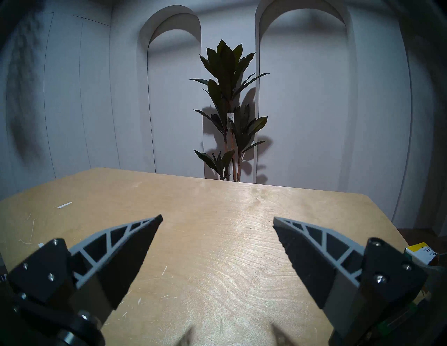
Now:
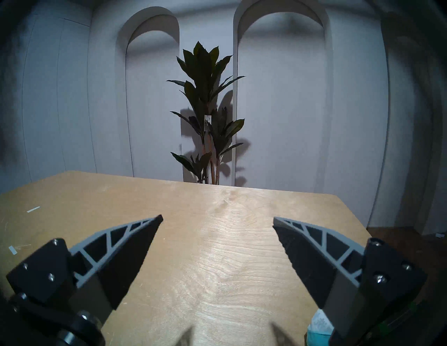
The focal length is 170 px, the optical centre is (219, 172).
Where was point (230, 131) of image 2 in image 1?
[252, 129]
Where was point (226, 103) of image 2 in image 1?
[248, 101]
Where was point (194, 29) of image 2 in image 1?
[216, 27]
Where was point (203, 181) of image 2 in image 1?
[225, 179]
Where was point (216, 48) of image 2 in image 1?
[240, 46]
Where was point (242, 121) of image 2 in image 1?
[265, 118]
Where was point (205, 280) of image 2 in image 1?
[252, 274]
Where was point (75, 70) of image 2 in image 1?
[97, 69]
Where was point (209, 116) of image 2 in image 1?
[232, 114]
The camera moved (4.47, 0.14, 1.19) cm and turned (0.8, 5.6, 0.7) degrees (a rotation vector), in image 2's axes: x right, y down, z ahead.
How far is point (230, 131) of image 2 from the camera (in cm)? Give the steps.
In image 1: (252, 129)
Lens distortion: small
Without the rotation = (252, 129) rotated by (-0.8, -5.6, -0.7) degrees = (234, 132)
Shift in x = 234 - 230 = 4 px, too small to triangulate
Estimated depth ~ 141.1 cm
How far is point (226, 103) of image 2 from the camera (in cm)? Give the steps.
In image 1: (248, 101)
Lens distortion: small
Without the rotation = (248, 101) rotated by (-0.8, -5.6, -0.7) degrees = (230, 104)
Shift in x = 230 - 226 = 4 px, too small to triangulate
Estimated depth ~ 142.1 cm
